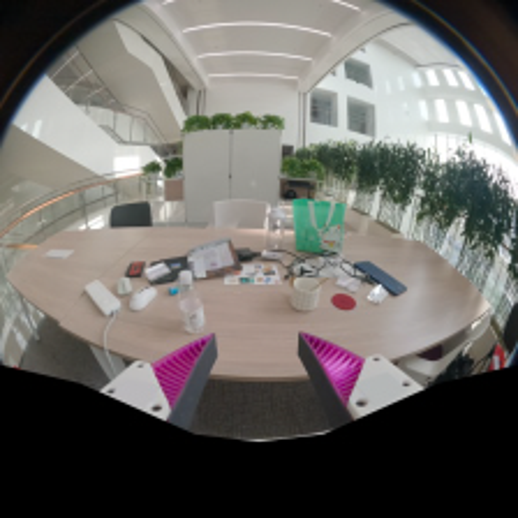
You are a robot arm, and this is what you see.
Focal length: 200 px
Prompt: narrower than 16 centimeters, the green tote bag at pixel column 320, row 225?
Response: No

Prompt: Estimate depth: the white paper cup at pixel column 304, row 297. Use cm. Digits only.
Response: 58.1

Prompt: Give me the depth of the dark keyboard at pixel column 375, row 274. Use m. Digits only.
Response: 0.789

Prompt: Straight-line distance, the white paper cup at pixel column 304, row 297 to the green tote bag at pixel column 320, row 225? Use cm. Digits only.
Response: 45.0

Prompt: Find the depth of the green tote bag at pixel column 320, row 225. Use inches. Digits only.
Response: 35.8

